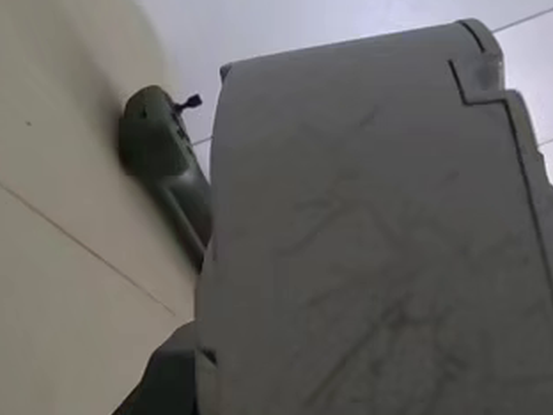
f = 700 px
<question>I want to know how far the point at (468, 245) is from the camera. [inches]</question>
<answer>Close to 2.6 inches.</answer>
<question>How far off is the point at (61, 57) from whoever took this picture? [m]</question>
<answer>0.397 meters.</answer>
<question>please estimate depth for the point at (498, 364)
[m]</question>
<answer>0.059 meters or so.</answer>
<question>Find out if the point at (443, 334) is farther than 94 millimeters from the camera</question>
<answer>No.</answer>
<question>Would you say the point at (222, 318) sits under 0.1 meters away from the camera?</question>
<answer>Yes.</answer>
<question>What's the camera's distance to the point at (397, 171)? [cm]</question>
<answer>The point at (397, 171) sits about 7.2 centimeters away.</answer>
